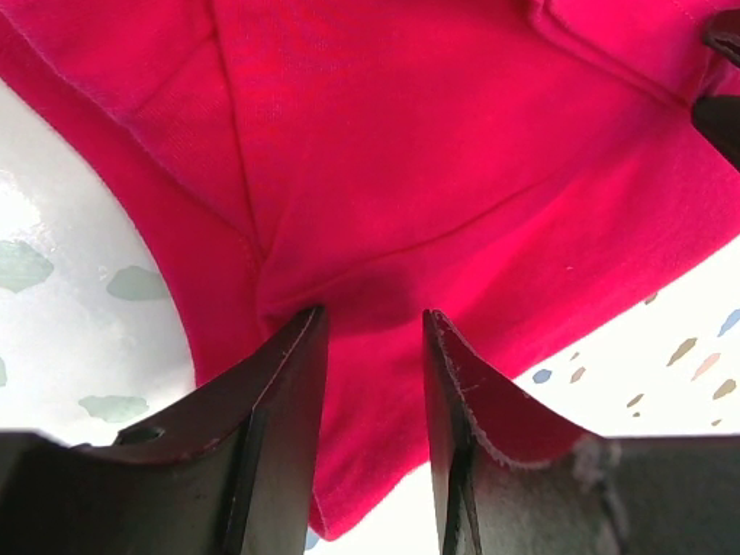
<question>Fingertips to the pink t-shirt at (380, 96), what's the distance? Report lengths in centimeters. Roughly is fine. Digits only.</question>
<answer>6</answer>
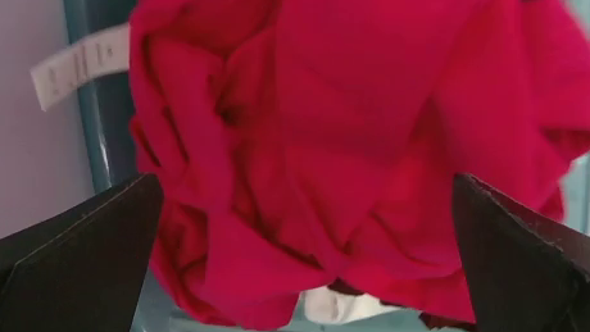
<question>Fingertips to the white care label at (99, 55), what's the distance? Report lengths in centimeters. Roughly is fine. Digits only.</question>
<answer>12</answer>
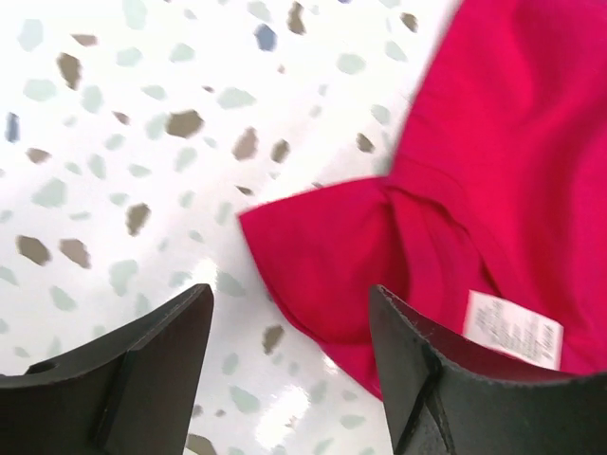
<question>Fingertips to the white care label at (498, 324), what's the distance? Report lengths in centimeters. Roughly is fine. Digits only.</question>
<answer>10</answer>
